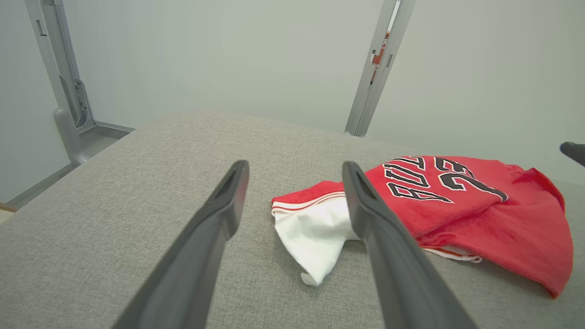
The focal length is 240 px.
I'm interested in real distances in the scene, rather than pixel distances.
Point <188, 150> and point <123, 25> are 657 mm apart.
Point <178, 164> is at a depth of 300 mm.
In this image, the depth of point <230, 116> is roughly 463 mm.
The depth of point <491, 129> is 724 mm.
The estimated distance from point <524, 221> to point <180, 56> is 869 mm.
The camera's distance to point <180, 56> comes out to 717 mm.
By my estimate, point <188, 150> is 331 mm from the camera.
